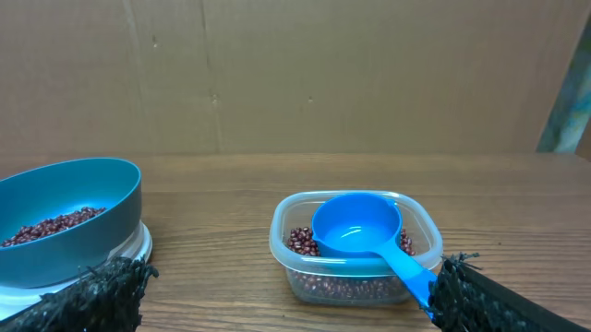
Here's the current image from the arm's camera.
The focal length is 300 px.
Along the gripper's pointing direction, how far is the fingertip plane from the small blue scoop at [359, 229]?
20.2 cm

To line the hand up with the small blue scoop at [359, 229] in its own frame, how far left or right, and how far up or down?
Right: 7.3 cm, down: 13.3 cm

